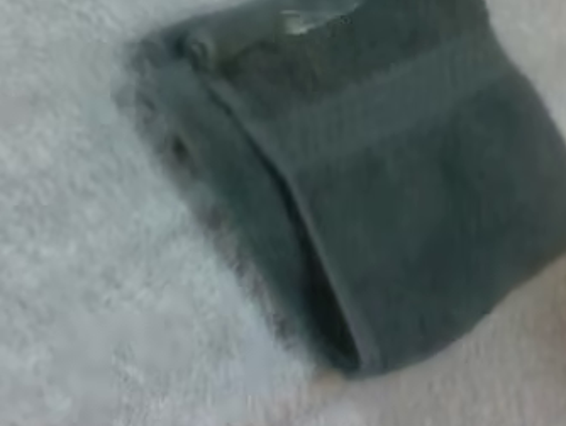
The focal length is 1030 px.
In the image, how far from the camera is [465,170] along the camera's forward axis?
1.192 feet

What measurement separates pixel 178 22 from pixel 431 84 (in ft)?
0.31

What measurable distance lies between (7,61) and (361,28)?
0.12m

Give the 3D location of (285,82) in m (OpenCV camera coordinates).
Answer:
(0.001, -0.042, 0.332)

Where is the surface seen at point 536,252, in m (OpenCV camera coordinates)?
(0.093, 0.015, 0.374)

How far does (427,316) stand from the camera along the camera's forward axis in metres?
0.34

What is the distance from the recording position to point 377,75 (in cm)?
35.1

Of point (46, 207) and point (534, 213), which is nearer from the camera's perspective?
point (46, 207)

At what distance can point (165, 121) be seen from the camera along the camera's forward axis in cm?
31.6

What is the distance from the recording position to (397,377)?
1.086 ft

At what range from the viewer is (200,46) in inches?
12.62

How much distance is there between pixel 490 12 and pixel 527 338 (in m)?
0.13

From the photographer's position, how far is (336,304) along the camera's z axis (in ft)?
1.06

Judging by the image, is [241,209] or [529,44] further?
[529,44]

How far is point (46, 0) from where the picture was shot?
1.016 ft

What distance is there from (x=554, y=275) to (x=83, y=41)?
0.19m

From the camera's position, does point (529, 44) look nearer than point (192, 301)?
No

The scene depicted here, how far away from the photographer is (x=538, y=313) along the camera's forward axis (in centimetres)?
36.9

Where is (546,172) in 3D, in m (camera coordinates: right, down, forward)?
(0.100, -0.015, 0.386)

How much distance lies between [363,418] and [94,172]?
11.0 centimetres

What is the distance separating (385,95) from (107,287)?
0.385 ft
